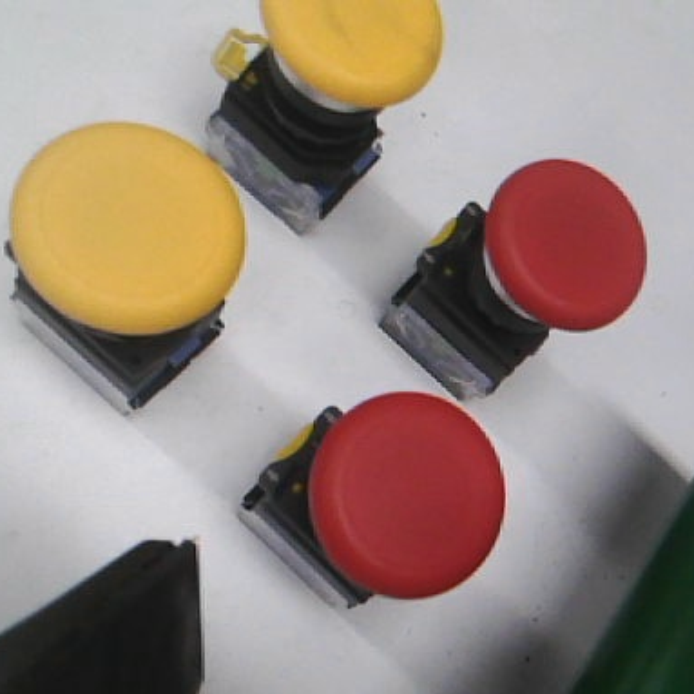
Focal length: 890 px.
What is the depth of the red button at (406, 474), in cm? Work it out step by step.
Real span ≈ 3.8 cm
Opposite edges: (406, 394), (406, 597)
Apparent span = 597 - 394 = 203 px
Distance from the camera = focal length * real span / apparent span = 890 * 3.8 / 203 = 16.7 cm
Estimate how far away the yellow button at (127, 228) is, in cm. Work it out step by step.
Real span ≈ 3.8 cm
Opposite edges: (127, 124), (127, 334)
Apparent span = 334 - 124 = 210 px
Distance from the camera = focal length * real span / apparent span = 890 * 3.8 / 210 = 16.1 cm
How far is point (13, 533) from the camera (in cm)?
20.4
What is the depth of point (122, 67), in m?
0.236
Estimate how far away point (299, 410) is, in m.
0.236
